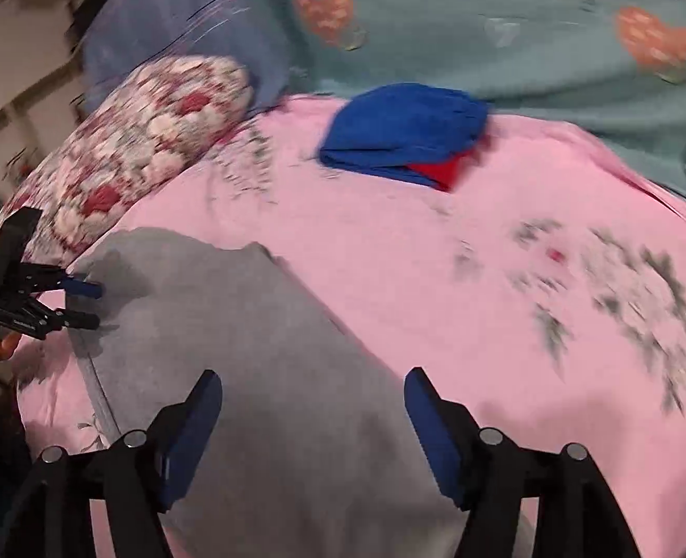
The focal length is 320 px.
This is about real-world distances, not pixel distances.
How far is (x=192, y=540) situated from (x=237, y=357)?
15.3 centimetres

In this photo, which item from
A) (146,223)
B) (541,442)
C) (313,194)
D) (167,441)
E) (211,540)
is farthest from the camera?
(146,223)

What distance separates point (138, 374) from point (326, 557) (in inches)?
8.88

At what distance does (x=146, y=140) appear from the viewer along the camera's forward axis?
19.92 inches

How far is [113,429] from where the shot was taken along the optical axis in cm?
20.4

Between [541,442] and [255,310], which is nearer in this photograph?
[541,442]

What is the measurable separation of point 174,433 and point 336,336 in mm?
179

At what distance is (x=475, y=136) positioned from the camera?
0.346m

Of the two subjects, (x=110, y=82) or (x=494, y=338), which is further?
(x=110, y=82)

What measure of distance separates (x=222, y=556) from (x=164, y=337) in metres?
0.205

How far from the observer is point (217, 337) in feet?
0.855

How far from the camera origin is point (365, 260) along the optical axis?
0.322 meters

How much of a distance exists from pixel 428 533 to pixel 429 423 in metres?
0.136

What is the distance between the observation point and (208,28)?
58.5 centimetres

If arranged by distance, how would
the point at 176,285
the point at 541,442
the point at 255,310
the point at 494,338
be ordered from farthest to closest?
1. the point at 176,285
2. the point at 255,310
3. the point at 494,338
4. the point at 541,442

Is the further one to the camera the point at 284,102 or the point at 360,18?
the point at 284,102

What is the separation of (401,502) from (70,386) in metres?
0.360

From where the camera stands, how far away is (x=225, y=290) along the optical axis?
0.293 meters

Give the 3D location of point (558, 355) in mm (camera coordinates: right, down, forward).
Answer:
(179, 60, 215)

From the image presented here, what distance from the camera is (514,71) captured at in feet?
1.153

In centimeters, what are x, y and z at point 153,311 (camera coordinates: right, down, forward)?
(-19.8, 3.3, 29.5)

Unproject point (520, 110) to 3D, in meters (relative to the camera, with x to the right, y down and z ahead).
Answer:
(0.277, -0.258, 0.390)

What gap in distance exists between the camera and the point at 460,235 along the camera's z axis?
31.6cm
